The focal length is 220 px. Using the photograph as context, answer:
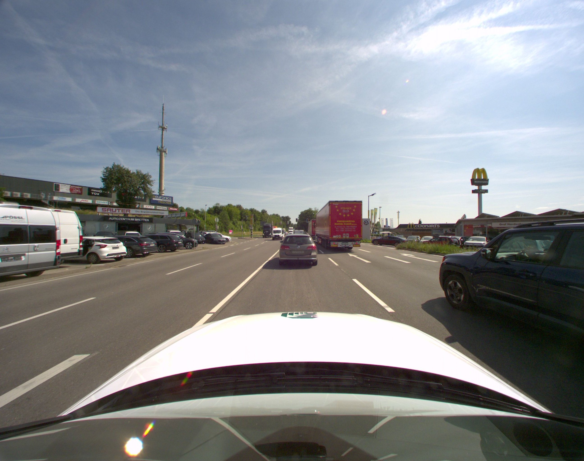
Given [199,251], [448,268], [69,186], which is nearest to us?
[448,268]

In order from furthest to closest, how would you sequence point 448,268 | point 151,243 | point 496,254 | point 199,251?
point 199,251
point 151,243
point 448,268
point 496,254

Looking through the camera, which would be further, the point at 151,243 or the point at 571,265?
the point at 151,243

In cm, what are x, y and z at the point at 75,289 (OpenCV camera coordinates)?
(-640, 172, 634)

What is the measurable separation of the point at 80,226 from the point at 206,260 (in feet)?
20.7

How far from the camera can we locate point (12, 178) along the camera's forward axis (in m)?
49.1

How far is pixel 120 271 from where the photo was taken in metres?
9.41

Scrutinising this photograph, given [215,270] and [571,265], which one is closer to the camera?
[571,265]

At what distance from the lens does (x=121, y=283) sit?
686 centimetres

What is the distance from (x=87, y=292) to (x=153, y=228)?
27637 millimetres

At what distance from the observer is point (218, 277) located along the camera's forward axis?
7.57 m

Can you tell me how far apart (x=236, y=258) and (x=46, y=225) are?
8.13 metres

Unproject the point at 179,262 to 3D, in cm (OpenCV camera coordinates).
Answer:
(-652, 182, 1222)

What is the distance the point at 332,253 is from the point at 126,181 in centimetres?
5355

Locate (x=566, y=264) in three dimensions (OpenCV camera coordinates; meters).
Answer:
(3.17, 0.40, 2.56)

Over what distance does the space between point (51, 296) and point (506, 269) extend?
32.5ft

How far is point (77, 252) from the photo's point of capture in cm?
1106

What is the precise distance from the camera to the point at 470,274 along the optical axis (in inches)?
154

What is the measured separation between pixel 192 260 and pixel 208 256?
2.36m

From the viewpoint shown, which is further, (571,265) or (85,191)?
(85,191)

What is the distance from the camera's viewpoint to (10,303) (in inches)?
200

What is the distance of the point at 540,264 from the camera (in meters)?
2.79

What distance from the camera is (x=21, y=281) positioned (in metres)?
7.26
